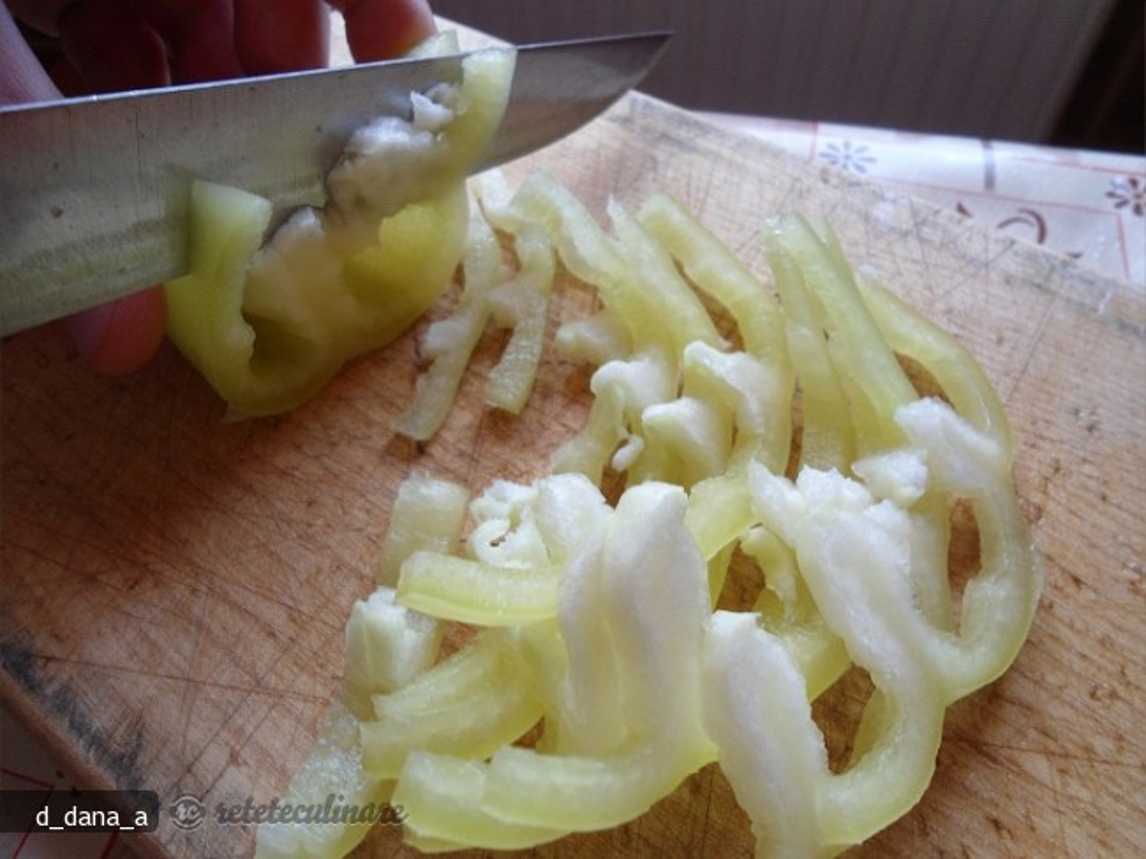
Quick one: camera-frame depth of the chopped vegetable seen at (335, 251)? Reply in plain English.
0.291 m.
